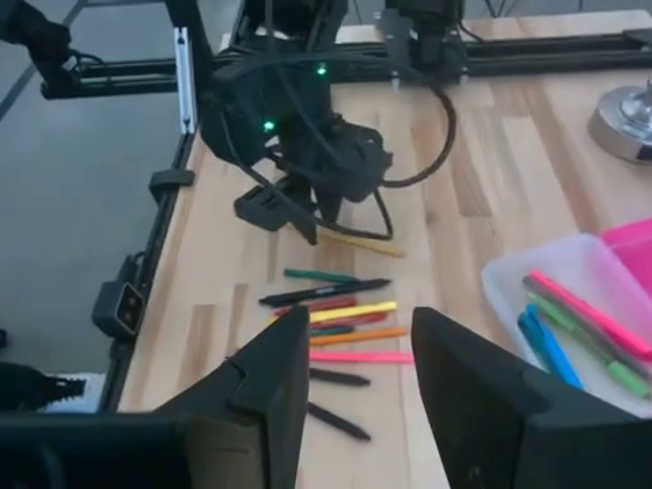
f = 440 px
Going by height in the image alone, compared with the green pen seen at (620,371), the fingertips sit higher.
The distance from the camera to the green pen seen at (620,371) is 40 centimeters.
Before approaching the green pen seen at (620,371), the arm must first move 26 centimeters to the right and 19 centimeters down.
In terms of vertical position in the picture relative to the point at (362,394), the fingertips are further up.
